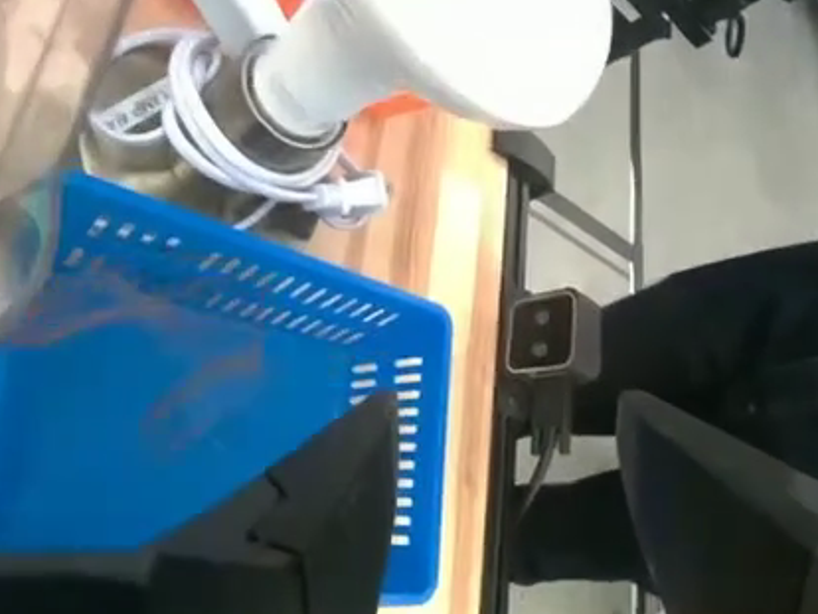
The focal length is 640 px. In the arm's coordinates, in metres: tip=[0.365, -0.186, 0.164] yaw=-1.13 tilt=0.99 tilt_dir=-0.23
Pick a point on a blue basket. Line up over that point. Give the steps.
Blue basket: at (119, 460)
Going straight down, the gripper lands at: (155, 486)
Error right in the image: about -0.013 m
Error up in the image: about 0.008 m
Image right, in the arm's axes = (cos(yaw), sin(yaw)) = (cos(-1.13), sin(-1.13)) = (0.427, -0.904)
Image up, in the arm's axes = (-sin(yaw), cos(yaw)) = (0.904, 0.427)
Move = error right * image right + error up * image up = -0.013 * (0.427, -0.904) + 0.008 * (0.904, 0.427) = (0.002, 0.015) m
Target = tip + move = (0.365, -0.186) + (0.002, 0.015) = (0.367, -0.171) m
Distance to move = sqrt(0.002^2 + 0.015^2) = 0.015 m
Lined up before moving (within 0.02 m)? 0.015 < 0.02, so yes
